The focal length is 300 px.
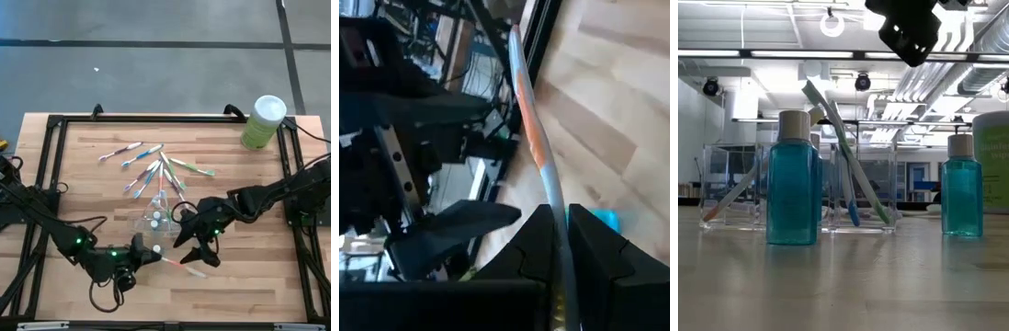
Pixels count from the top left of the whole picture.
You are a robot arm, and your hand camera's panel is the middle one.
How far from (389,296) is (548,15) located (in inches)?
24.44

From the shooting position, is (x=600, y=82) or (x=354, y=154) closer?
(x=354, y=154)

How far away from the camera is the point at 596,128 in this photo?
42.6cm

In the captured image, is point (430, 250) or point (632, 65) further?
point (632, 65)

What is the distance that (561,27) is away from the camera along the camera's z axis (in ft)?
1.851

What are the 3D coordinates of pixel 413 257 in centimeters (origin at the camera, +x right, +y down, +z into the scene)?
(-5.9, 6.0, 20.3)

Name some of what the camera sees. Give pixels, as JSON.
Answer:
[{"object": "handle", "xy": [535, 138]}]

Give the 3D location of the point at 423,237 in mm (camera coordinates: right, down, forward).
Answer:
(-55, 50, 211)

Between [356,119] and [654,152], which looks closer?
[356,119]

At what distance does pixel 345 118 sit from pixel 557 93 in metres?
0.415

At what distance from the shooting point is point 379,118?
194mm

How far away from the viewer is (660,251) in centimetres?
29.1

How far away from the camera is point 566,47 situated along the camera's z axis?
0.534m

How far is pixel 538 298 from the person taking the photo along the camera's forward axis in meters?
0.034

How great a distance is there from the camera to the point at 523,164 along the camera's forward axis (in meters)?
0.629

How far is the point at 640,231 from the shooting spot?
1.049 ft

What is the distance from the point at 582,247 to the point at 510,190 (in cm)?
59.6
